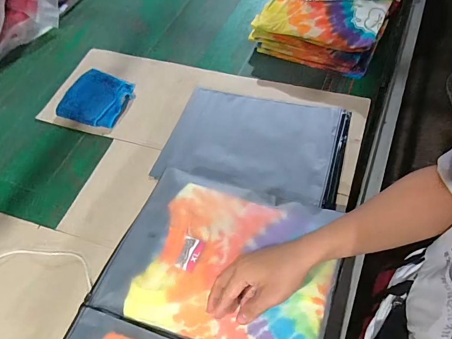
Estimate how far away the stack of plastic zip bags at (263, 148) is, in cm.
74.3
